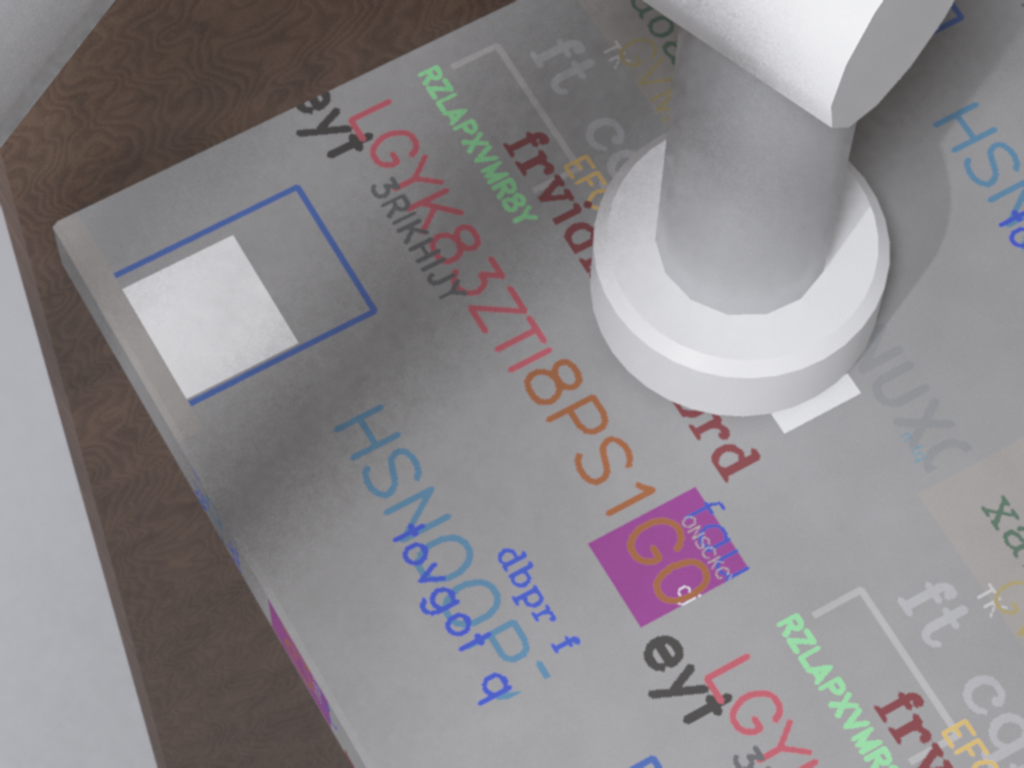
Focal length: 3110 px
| distance camera to point 691,336 | 940 mm. |
| closest to lens, point 762,393 or point 868,64 | Point 868,64. |
| camera depth of point 664,76 | 1021 mm. |
| point 886,259 z distance from camera | 956 mm. |
| point 781,348 depth estimate | 939 mm. |
